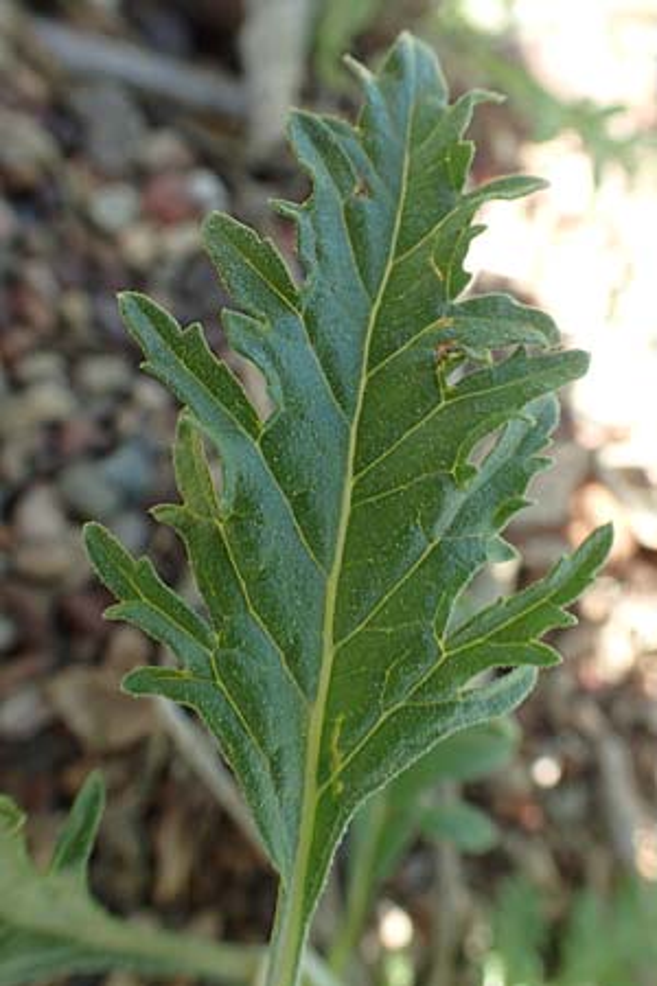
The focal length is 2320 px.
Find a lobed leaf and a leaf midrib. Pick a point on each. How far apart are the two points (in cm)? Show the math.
Lobed leaf: pixel (351, 476), depth ≈ 19.3 cm
Leaf midrib: pixel (336, 568), depth ≈ 19.5 cm
Offset in the image plane ≈ 0.8 cm
Depth offset = 19.5 - 19.3 = 0.2 cm
Distance = sqrt(offset in the image plane^2 + depth offset^2) = sqrt(0.8^2 + 0.2^2) = 0.8 cm
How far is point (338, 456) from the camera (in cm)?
19.3
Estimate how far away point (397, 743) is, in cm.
19.4
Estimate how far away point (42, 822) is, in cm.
28.3
